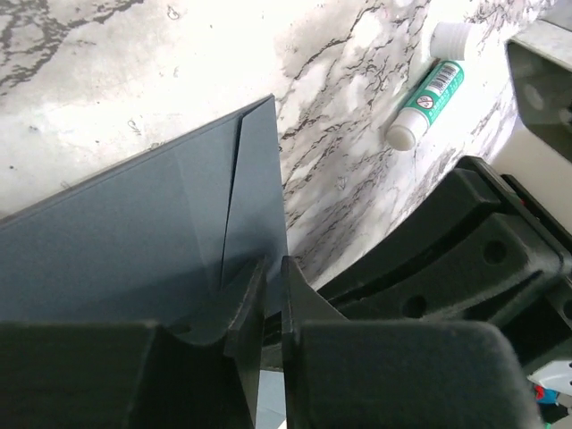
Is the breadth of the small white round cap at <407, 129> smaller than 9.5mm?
No
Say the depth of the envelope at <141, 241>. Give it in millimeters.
102mm
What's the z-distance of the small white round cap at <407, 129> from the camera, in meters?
0.194m
